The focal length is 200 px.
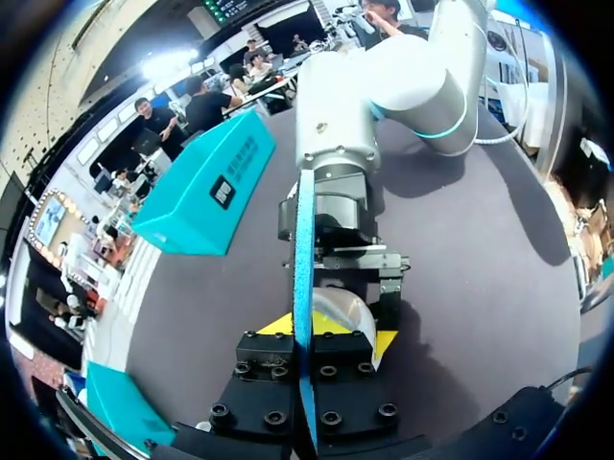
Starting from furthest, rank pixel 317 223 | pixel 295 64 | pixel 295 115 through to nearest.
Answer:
pixel 295 64, pixel 295 115, pixel 317 223

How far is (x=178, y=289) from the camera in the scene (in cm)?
38.7

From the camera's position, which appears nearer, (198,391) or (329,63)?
(329,63)

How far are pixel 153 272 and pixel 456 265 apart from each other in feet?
2.320

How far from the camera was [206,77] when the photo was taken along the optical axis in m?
4.144

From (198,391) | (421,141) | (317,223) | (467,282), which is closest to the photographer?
(317,223)

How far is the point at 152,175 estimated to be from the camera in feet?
11.711

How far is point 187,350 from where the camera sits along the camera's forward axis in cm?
28.6

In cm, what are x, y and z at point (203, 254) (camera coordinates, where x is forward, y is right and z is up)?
(41.1, -22.5, -4.4)

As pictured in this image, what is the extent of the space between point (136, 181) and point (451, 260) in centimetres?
430.6

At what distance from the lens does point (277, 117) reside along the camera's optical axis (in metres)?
0.723

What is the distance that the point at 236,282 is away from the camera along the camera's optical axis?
0.330 m

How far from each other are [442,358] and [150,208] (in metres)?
0.706

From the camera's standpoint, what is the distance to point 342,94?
0.594ft

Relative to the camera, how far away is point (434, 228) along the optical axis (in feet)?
0.786

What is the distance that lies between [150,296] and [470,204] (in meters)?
0.746

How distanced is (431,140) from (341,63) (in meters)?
0.146

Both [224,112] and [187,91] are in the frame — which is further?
[224,112]

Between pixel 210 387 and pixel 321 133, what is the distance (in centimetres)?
38.8

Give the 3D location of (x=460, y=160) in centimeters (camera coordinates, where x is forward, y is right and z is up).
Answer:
(27.3, 28.3, 13.6)

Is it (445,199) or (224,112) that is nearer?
(445,199)

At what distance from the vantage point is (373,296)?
0.755ft

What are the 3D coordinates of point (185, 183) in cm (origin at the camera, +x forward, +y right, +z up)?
(57.5, -39.7, 17.0)
